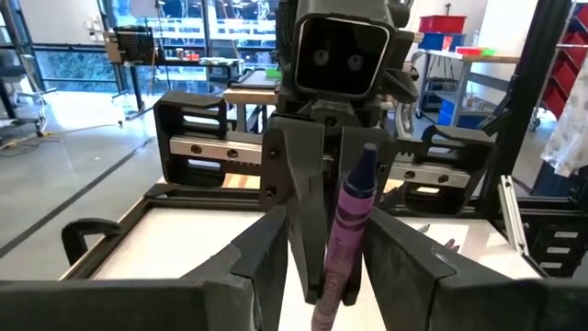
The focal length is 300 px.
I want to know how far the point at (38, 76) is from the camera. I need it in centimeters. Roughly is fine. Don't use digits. three hundred seventy-seven centimetres
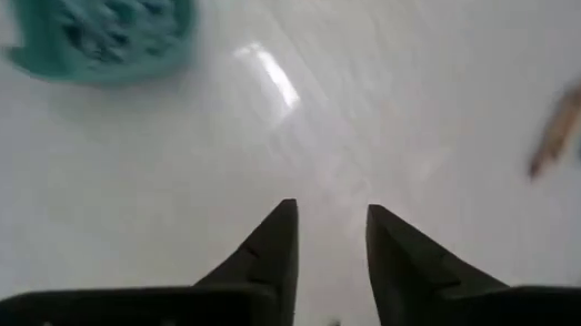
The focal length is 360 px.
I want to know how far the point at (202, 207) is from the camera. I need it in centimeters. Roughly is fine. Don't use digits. twenty-six centimetres
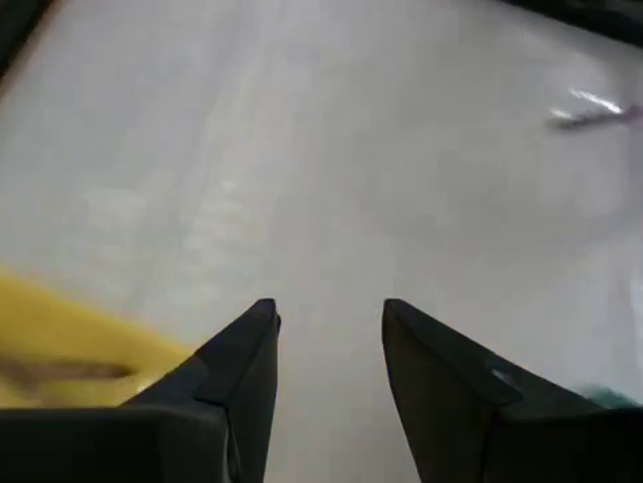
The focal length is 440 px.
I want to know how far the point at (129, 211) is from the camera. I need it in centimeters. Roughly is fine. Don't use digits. twenty-eight centimetres
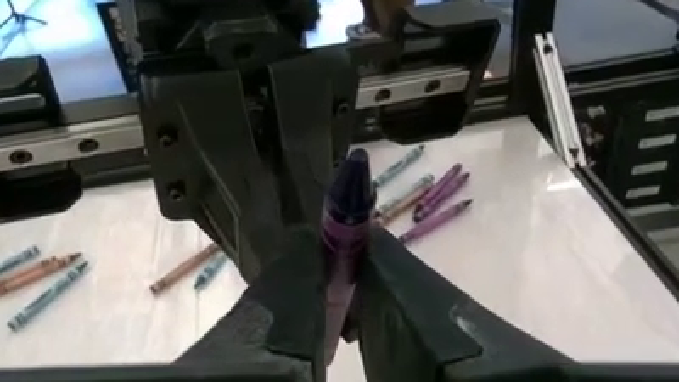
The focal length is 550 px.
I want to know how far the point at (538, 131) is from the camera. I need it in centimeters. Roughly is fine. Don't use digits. sixty-nine centimetres
